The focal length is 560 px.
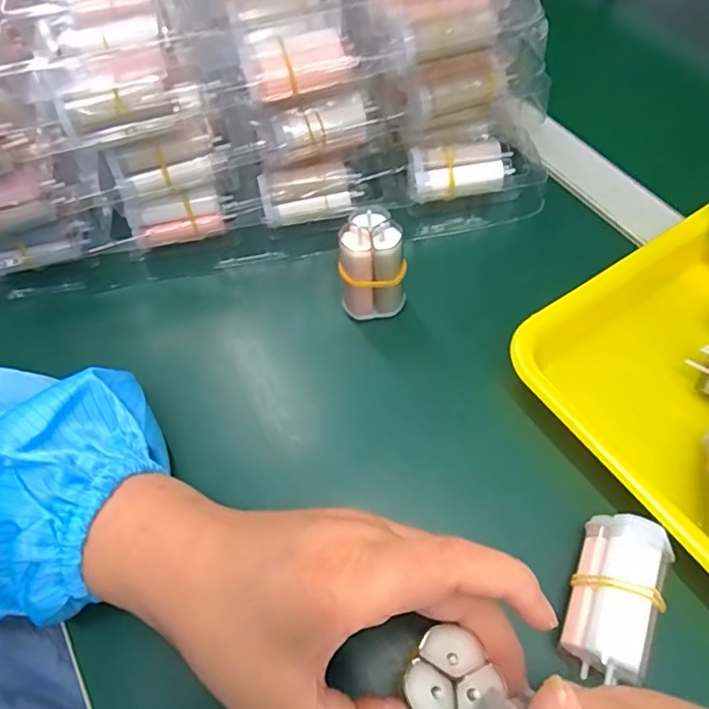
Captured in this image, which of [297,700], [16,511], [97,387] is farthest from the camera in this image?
[97,387]

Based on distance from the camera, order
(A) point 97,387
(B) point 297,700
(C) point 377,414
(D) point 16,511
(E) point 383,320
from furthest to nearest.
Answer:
1. (E) point 383,320
2. (C) point 377,414
3. (A) point 97,387
4. (D) point 16,511
5. (B) point 297,700

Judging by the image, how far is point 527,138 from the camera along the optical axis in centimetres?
39.5

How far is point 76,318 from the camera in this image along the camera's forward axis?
38.0 cm

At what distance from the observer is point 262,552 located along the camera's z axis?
0.21 metres

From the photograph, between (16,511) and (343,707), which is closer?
(343,707)

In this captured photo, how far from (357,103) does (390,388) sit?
183 millimetres

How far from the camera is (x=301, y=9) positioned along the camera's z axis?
0.39 metres

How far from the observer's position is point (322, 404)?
330mm

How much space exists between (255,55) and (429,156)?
125 mm

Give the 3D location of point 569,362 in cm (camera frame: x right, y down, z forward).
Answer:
(12.6, 0.5, 32.9)

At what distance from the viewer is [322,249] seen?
388 millimetres

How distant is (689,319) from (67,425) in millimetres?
345

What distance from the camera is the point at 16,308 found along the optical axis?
0.38 meters

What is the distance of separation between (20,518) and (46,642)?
0.17m

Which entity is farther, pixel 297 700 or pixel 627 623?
pixel 627 623

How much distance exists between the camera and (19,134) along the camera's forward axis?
0.32 m

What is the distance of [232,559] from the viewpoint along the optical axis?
8.22 inches

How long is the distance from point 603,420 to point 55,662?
14.02 inches

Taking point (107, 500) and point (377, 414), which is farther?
point (377, 414)

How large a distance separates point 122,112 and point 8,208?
9.4 cm

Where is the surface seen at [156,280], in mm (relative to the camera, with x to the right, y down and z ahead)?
(-135, -51, 384)

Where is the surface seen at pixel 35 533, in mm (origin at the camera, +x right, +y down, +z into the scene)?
(-127, 71, 223)
